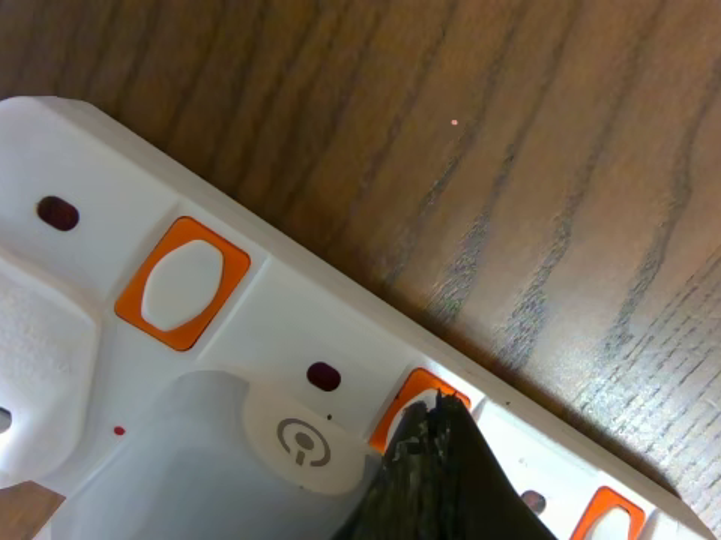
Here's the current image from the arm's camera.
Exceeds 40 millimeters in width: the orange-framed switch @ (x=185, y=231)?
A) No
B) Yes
A) No
